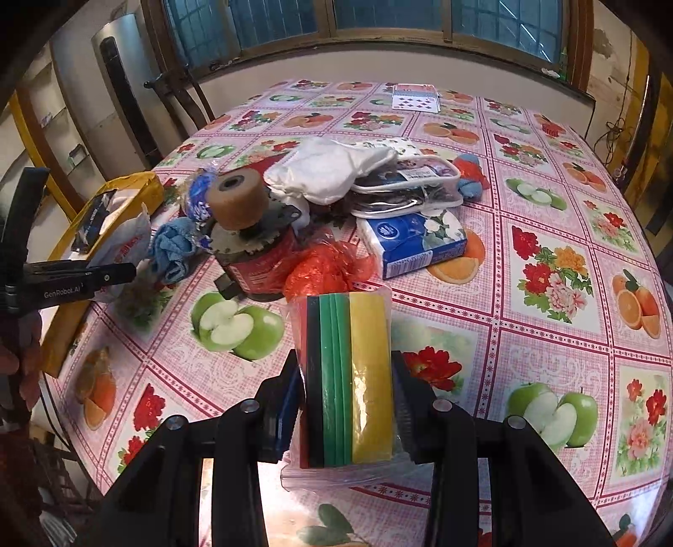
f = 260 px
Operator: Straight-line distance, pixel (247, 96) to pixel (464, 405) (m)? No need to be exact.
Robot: 1.82 meters
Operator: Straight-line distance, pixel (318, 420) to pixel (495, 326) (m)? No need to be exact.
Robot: 0.14 meters
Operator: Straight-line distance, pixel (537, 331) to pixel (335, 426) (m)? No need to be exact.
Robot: 0.16 meters
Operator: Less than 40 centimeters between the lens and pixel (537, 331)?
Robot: Yes
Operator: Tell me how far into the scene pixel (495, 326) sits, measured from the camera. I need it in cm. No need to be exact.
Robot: Estimated at 16 centimeters.
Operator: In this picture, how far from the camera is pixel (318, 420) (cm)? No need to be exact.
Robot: It's roughly 9 centimeters from the lens.
